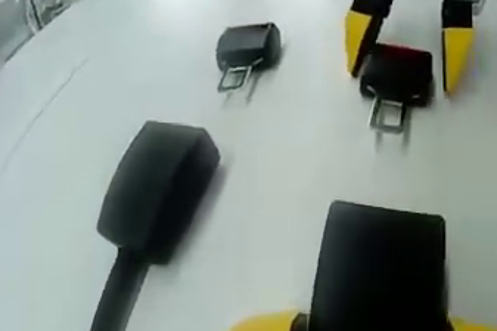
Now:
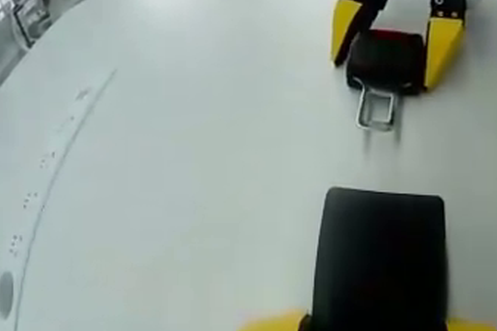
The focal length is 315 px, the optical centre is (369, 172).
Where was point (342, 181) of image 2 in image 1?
[187, 116]
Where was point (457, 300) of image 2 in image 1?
[220, 204]
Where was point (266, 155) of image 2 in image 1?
[152, 101]
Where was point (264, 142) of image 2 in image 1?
[155, 93]
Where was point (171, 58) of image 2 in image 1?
[130, 40]
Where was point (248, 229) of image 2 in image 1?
[120, 143]
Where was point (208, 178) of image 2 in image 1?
[115, 113]
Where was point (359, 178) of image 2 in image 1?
[198, 115]
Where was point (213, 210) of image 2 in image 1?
[108, 131]
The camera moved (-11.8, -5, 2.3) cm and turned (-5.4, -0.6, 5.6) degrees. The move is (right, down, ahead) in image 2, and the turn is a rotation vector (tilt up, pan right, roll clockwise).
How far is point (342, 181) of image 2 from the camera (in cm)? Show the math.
Match in image 1: (187, 116)
Lens distortion: too large to triangulate
Depth ≈ 17.0 cm
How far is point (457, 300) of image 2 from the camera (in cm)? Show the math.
Match in image 1: (220, 204)
Lens distortion: too large to triangulate
Depth ≈ 13.4 cm
